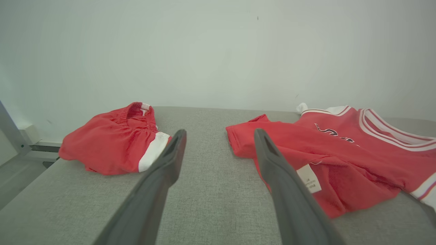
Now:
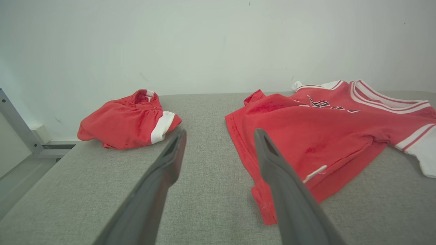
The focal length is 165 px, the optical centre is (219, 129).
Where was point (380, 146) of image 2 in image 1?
[392, 191]
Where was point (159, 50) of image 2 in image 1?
[160, 58]
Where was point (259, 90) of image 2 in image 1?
[264, 115]
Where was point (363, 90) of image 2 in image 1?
[373, 120]
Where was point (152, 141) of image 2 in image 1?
[140, 170]
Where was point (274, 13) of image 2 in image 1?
[283, 29]
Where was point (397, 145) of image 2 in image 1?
[412, 193]
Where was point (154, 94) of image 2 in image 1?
[150, 107]
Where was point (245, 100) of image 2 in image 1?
[247, 124]
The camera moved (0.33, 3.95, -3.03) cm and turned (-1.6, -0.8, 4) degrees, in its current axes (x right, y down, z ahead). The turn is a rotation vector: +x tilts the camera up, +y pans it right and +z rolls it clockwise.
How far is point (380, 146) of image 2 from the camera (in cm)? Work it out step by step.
Same point in image 1: (392, 191)
Lens distortion: too large to triangulate
Estimated depth ≈ 25.3 cm
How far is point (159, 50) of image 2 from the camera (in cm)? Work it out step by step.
Same point in image 1: (160, 58)
Lens distortion: small
Corrected for the turn = (160, 58) rotated by (1.6, 0.8, -4) degrees = (157, 57)
Shift in y = 57 - 50 = 7 px, too small to triangulate
Estimated depth ≈ 59.1 cm
